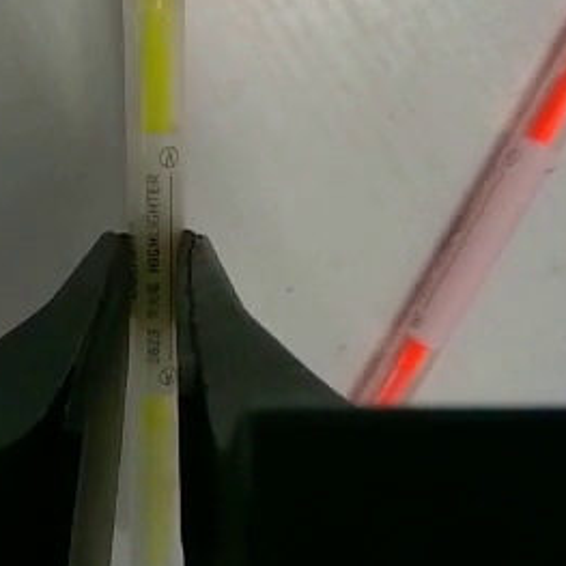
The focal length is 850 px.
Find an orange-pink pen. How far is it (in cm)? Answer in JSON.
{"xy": [453, 280], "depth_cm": 18.3}
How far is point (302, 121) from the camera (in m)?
0.172
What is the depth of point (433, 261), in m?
0.183
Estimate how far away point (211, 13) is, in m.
0.165
